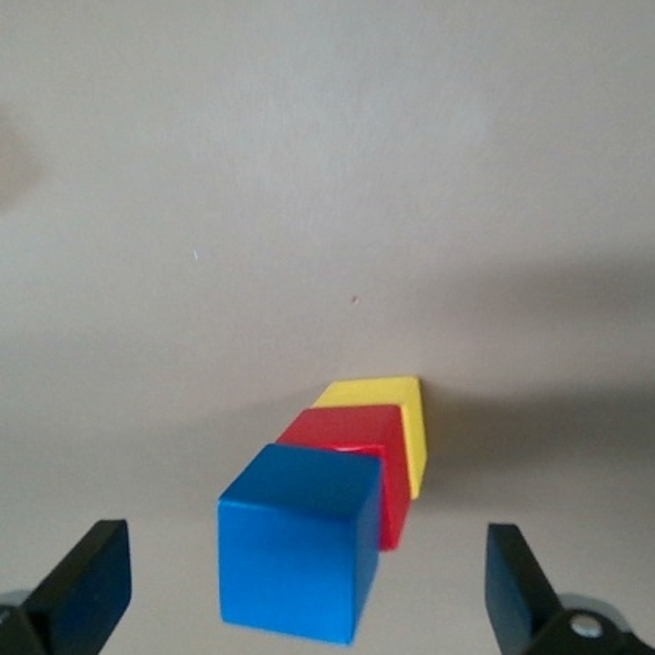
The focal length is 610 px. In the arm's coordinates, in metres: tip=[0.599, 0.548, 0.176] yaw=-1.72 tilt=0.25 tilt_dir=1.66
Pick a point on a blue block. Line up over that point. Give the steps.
Blue block: at (300, 513)
Going straight down, the gripper lands at: (353, 472)
Error right in the picture ≈ -0.012 m
Error up in the picture ≈ -0.004 m
Picture right, in the arm's axes = (cos(yaw), sin(yaw)) = (cos(-1.72), sin(-1.72)) = (-0.149, -0.989)
Picture up, in the arm's axes = (-sin(yaw), cos(yaw)) = (0.989, -0.149)
Move = error right × picture right + error up × picture up = -0.012 × (-0.149, -0.989) + (-0.004) × (0.989, -0.149) = (-0.002, 0.012) m
Target = tip + move = (0.599, 0.548) + (-0.002, 0.012) = (0.597, 0.560) m
Length of the move = √((-0.002)² + 0.012²) = 0.012 m
Lined up before the move (within 0.02 m)? 0.012 < 0.02, so yes
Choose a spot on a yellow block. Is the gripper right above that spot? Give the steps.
Yellow block: at (390, 390)
Going straight down, the gripper lands at: (353, 472)
Error right in the picture ≈ -0.006 m (as if seen from straight overhead; perspective puts the point's pixel right of the landing spot)
Error up in the picture ≈ -0.004 m
Picture right, in the arm's axes = (cos(yaw), sin(yaw)) = (cos(-1.72), sin(-1.72)) = (-0.149, -0.989)
Picture up, in the arm's axes = (-sin(yaw), cos(yaw)) = (0.989, -0.149)
Move = error right × picture right + error up × picture up = -0.006 × (-0.149, -0.989) + (-0.004) × (0.989, -0.149) = (-0.003, 0.007) m
Target = tip + move = (0.599, 0.548) + (-0.003, 0.007) = (0.596, 0.555) m
Length of the move = √((-0.003)² + 0.007²) = 0.008 m
Lined up (within 0.02 m)? 0.008 < 0.02, so yes
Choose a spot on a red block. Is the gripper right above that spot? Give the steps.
Red block: at (362, 430)
Going straight down, the gripper lands at: (353, 472)
Error right in the picture ≈ -0.009 m
Error up in the picture ≈ -0.003 m
Picture right, in the arm's axes = (cos(yaw), sin(yaw)) = (cos(-1.72), sin(-1.72)) = (-0.149, -0.989)
Picture up, in the arm's axes = (-sin(yaw), cos(yaw)) = (0.989, -0.149)
Move = error right × picture right + error up × picture up = -0.009 × (-0.149, -0.989) + (-0.003) × (0.989, -0.149) = (-0.002, 0.009) m
Target = tip + move = (0.599, 0.548) + (-0.002, 0.009) = (0.597, 0.557) m
Length of the move = √((-0.002)² + 0.009²) = 0.009 m
Lined up (within 0.02 m)? 0.009 < 0.02, so yes
